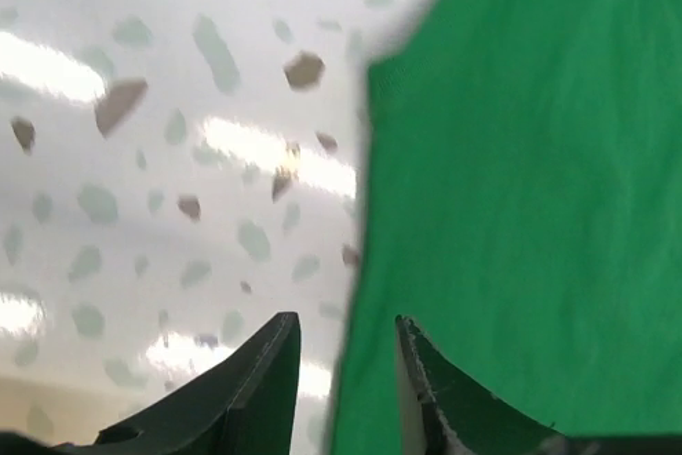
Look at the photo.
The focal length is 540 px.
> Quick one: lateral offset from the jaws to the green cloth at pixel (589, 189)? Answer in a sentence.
The left/right gap between the gripper fingers and the green cloth measures 13.3 centimetres to the right.
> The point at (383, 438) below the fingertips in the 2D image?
Yes.
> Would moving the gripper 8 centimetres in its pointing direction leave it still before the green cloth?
yes
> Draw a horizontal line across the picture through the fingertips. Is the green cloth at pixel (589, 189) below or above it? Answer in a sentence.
The green cloth at pixel (589, 189) appears above the fingertips in the picture.
